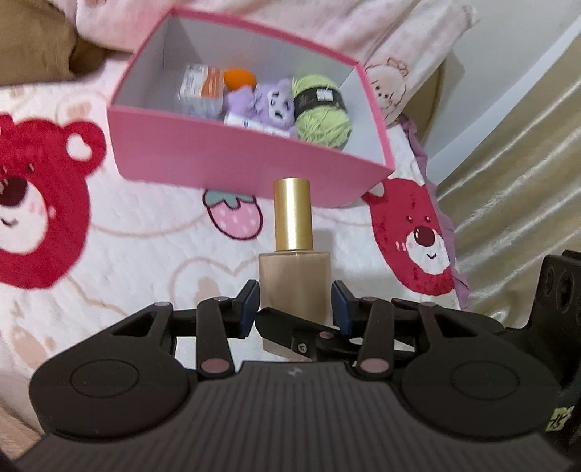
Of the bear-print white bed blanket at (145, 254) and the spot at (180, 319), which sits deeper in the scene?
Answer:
The bear-print white bed blanket at (145, 254) is the farther one.
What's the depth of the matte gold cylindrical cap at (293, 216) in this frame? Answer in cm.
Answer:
16.6 cm or so.
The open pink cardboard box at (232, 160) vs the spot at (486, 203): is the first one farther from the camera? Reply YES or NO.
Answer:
NO
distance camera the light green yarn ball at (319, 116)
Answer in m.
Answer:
Roughly 0.324 m.
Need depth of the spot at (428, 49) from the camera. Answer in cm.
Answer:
The camera is 35.9 cm from the spot at (428, 49).
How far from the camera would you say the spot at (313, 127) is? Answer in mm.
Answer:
Roughly 327 mm.
